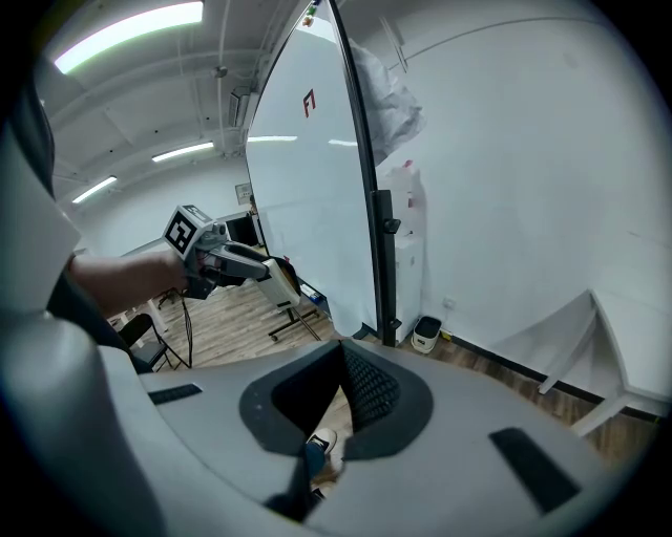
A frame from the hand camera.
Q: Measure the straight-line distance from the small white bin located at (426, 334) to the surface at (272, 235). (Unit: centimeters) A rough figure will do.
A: It comes to 131 cm.
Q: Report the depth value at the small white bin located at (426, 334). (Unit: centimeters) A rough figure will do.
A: Roughly 105 cm.
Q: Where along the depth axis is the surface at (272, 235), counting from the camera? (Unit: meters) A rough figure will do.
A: About 0.96 m.
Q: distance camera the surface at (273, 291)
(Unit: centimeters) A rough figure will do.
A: 28 cm.
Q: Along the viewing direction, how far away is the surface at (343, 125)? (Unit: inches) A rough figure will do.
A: Its depth is about 9 in.
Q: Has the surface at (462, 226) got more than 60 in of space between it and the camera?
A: No.
